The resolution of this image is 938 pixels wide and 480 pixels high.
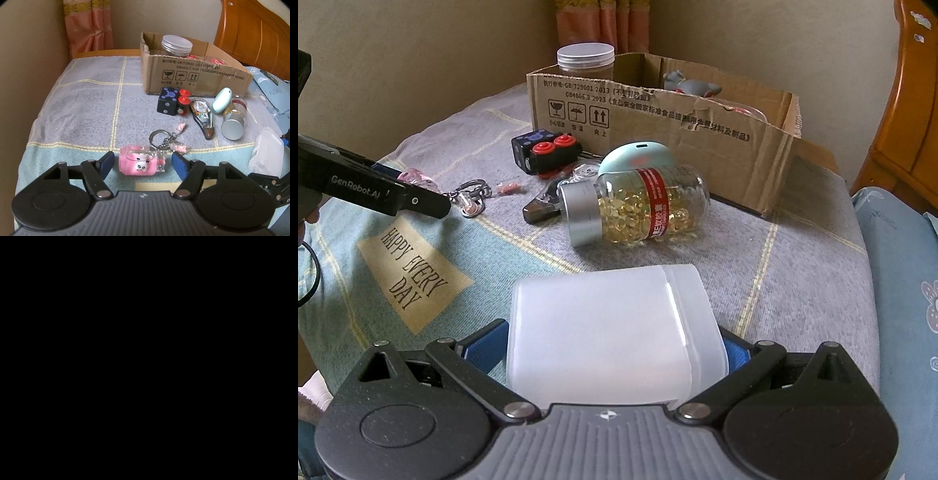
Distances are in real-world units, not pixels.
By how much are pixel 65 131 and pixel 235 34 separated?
3.250 ft

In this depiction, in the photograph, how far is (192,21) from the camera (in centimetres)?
69.6

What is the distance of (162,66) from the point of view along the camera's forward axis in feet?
0.675

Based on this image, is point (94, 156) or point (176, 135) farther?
point (176, 135)

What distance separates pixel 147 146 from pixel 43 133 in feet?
0.535

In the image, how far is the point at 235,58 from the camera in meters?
0.684

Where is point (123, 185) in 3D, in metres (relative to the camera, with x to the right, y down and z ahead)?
(-0.022, 0.071, 0.139)

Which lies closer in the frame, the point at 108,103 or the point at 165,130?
the point at 165,130

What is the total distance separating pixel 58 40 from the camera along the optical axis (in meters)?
0.455

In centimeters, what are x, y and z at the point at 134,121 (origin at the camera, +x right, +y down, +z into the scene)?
(-1.3, -0.1, 20.3)

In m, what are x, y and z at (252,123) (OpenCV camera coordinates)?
(0.236, 0.003, 0.225)

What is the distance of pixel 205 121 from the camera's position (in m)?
0.202

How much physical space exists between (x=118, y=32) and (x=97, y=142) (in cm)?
88.5

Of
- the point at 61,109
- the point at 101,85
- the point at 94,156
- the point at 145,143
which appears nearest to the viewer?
the point at 94,156

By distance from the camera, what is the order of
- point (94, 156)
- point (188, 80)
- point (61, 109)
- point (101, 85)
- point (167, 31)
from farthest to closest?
point (167, 31)
point (101, 85)
point (188, 80)
point (61, 109)
point (94, 156)

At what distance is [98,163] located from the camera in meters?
0.103

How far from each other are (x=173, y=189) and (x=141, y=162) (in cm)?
5.4

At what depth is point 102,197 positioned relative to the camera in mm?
55

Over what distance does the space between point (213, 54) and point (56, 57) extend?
657 millimetres

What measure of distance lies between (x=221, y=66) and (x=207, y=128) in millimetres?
123

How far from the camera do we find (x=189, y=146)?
0.181m

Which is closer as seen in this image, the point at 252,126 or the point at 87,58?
the point at 252,126

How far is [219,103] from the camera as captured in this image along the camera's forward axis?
0.205m
